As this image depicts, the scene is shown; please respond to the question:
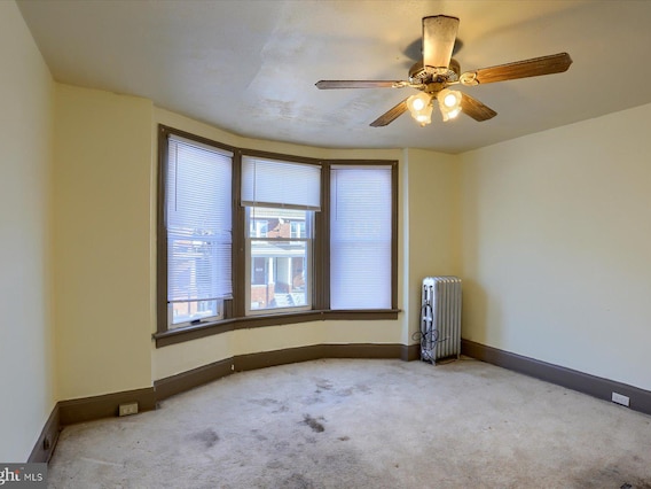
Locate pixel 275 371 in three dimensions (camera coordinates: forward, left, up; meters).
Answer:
(4.06, 0.53, -1.35)

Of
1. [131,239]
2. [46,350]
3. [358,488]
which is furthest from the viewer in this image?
[131,239]

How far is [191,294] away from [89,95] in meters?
1.78

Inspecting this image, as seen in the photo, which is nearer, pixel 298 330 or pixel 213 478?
pixel 213 478

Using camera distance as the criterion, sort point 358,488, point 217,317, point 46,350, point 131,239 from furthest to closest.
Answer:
point 217,317 > point 131,239 > point 46,350 > point 358,488

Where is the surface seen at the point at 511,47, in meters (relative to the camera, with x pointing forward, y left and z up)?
(2.20, -1.09, 1.15)

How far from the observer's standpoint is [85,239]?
2845mm

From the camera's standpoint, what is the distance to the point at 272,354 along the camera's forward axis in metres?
4.23

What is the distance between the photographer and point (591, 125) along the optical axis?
3.42 m

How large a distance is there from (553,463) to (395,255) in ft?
8.64

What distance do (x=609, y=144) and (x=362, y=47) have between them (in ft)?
8.35

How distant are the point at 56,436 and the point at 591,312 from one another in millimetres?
4379

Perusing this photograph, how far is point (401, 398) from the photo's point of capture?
11.0ft

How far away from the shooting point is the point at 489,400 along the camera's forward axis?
330 cm

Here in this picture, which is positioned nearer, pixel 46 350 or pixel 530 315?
pixel 46 350

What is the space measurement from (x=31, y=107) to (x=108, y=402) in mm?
2095

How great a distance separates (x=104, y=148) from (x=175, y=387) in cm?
207

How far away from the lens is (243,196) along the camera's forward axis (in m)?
4.07

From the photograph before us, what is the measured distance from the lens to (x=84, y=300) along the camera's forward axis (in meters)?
2.85

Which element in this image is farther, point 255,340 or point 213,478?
point 255,340

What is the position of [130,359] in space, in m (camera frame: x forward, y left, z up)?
(2.99, 1.51, -0.89)

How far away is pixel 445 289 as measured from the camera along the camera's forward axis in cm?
438

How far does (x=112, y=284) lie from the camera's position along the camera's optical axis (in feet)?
9.60
